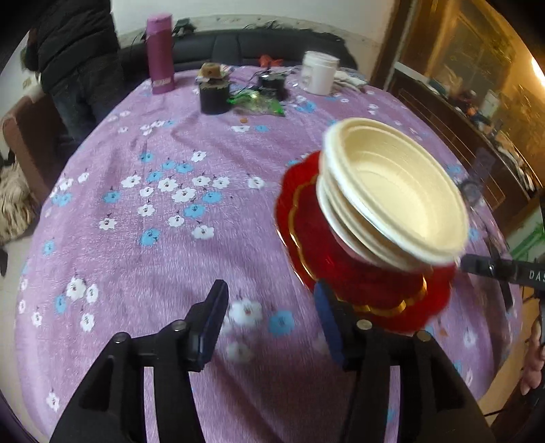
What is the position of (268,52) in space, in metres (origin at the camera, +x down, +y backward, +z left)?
(-1.179, -1.023, 0.022)

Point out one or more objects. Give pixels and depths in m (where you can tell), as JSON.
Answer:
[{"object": "white tub", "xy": [318, 77], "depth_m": 0.397}, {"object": "magenta flask", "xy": [159, 55]}, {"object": "dark jar", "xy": [215, 95], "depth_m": 0.300}, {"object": "green wrapper", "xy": [259, 102], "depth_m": 0.342}]

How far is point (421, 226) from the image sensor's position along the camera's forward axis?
16.8 cm

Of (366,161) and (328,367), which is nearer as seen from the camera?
(328,367)

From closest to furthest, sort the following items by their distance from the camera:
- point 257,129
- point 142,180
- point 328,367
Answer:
point 328,367 → point 142,180 → point 257,129

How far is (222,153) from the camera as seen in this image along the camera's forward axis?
0.865 ft

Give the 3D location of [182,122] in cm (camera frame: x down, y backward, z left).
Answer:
(-18.4, -30.2, 15.4)

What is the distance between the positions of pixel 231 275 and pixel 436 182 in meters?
0.226

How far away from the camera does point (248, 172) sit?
250 mm

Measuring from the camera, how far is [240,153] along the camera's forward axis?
0.268m

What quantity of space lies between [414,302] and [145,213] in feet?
0.935

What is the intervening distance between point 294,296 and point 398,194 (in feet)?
0.486

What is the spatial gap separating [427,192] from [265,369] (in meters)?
0.228

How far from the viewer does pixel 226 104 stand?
32.4 centimetres

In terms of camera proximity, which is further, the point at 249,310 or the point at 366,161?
the point at 366,161

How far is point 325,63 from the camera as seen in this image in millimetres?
364

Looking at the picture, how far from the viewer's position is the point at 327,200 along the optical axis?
0.152 metres

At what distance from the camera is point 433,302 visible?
142mm
